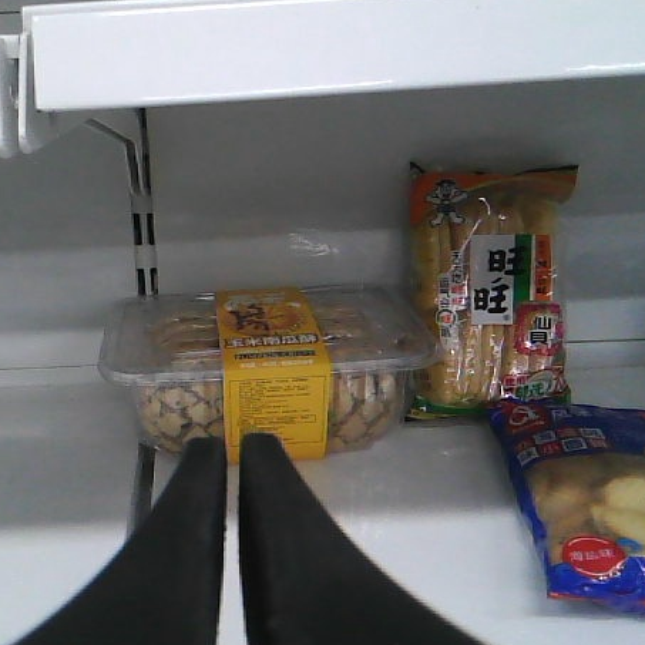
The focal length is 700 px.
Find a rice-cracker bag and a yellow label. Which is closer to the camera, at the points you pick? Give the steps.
Rice-cracker bag: at (490, 285), depth ≈ 53.5 cm
Yellow label: at (271, 372), depth ≈ 46.0 cm
Depths: 46.0 < 53.5
Closer: yellow label
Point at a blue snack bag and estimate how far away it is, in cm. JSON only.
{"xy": [604, 506], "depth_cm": 39.9}
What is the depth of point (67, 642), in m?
0.062
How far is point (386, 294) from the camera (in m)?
0.579
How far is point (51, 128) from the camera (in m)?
0.227
